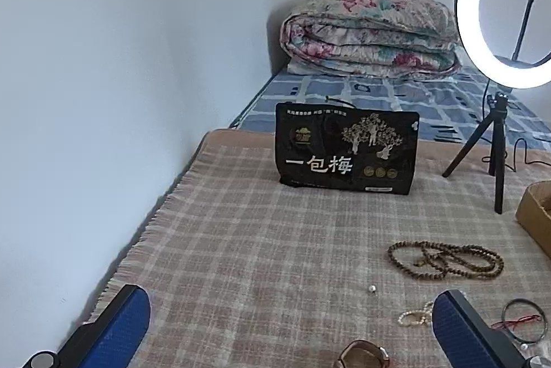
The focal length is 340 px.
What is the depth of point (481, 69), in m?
0.439
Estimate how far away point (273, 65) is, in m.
1.331
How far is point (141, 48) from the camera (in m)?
0.474
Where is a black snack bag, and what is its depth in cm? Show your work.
Pixel: (324, 146)
Opposite edges: (275, 142), (416, 153)
Span in pixels = √((416 − 275)² + (153 − 142)²) = 141 px
Real span ≈ 23.4 cm
Distance from the camera = focal length × real span ÷ span in pixels = 340 × 23.4 ÷ 141 = 56.4 cm
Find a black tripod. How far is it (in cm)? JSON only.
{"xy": [497, 101], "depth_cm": 48.4}
